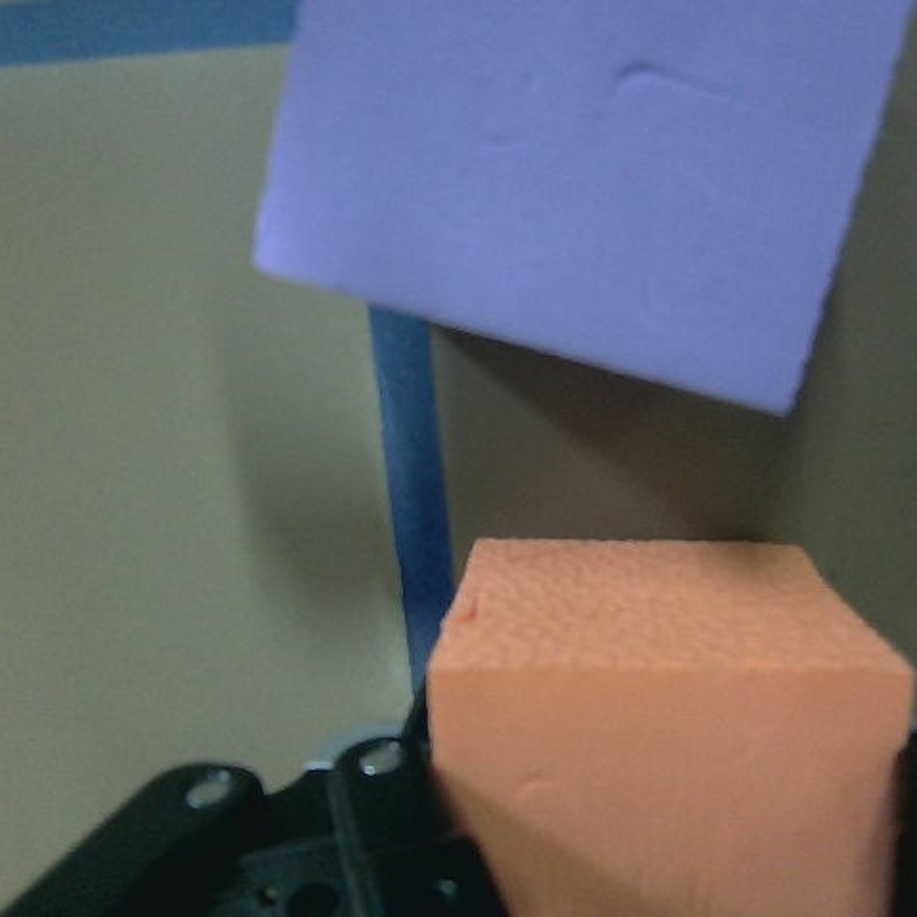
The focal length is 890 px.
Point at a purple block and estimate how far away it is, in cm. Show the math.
Position in the image: (579, 182)
Opposite edges: (291, 58), (852, 209)
Apparent span = √((852 − 291)² + (209 − 58)²) = 581 px
Physical span ≈ 5.9 cm
Depth = focal length × physical span / apparent span = 890 × 5.9 / 581 = 9.0 cm
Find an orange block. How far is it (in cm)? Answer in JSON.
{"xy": [665, 726], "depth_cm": 10.4}
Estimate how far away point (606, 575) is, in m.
0.142
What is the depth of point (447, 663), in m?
0.105
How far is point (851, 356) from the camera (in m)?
0.160
